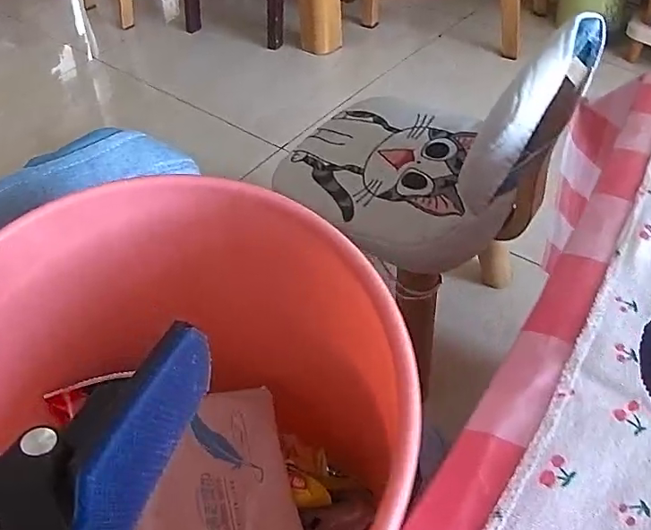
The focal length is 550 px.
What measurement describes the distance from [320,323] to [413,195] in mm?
359

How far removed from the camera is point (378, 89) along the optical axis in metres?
1.214

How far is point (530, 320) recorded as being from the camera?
0.239m

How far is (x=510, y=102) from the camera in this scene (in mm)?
353

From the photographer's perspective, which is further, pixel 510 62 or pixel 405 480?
pixel 510 62

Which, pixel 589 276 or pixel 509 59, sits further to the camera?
pixel 509 59

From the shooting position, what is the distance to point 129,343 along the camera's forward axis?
28.4 cm

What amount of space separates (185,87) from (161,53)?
9.43 inches

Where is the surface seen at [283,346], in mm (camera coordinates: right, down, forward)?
(-22, 41, 276)

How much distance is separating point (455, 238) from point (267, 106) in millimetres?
798

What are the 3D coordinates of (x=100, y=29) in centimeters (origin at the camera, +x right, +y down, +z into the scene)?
(-78.3, -73.8, 160.9)

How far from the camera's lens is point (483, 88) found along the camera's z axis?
1.194m

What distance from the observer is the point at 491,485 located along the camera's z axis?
0.612ft

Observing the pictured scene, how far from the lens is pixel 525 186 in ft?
1.646

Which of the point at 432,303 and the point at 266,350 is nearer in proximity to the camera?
the point at 266,350

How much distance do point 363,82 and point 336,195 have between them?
74.2cm

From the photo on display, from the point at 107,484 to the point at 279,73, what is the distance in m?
1.322

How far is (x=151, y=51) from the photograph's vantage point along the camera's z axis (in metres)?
1.446

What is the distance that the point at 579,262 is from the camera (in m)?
0.255

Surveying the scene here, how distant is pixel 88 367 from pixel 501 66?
4.139 ft

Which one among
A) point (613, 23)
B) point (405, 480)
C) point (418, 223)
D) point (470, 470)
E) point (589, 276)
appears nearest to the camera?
point (405, 480)

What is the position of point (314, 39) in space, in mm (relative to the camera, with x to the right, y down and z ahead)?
(-39, -560, 1303)

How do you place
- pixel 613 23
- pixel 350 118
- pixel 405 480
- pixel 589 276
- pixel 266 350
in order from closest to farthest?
pixel 405 480, pixel 589 276, pixel 266 350, pixel 350 118, pixel 613 23
